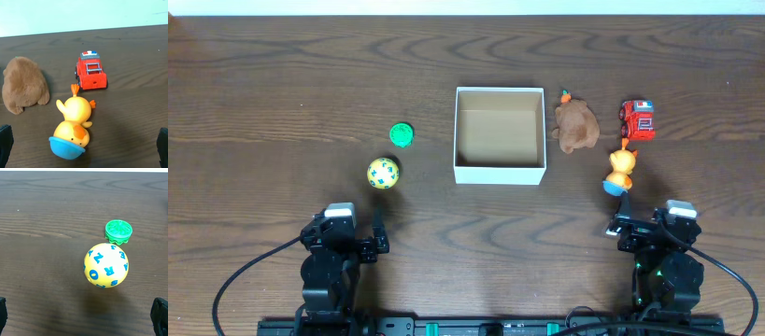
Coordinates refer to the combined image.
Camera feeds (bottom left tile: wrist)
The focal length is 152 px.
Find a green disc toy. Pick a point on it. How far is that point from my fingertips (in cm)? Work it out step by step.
Where the fingertips would meet: at (75, 305), depth ≈ 9.5 cm
Green disc toy: at (117, 231), depth ≈ 29.2 cm
Ahead = object depth - fingertip depth = 29.2 - 9.5 = 19.7 cm
Right of the fingertips ≈ 8.0 cm
Down from the fingertips ≈ -7.4 cm
Total distance = √(ahead² + right² + down²) = √(19.7² + 8.0² + (-7.4)²) = 22.5 cm
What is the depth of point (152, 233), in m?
0.320
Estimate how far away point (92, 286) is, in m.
0.241
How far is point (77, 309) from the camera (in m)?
0.217
